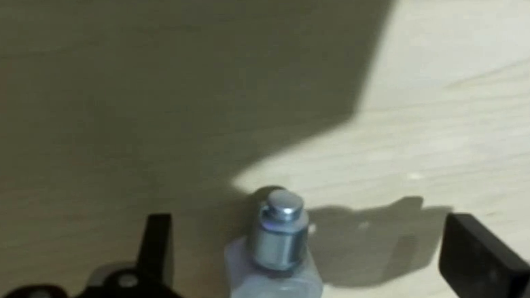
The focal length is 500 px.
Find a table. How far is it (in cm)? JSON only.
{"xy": [512, 107], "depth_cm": 15.8}
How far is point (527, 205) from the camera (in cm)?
18.4
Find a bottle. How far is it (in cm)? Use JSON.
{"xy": [278, 277], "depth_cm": 15.7}
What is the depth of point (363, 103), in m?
0.15
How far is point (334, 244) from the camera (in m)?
0.18
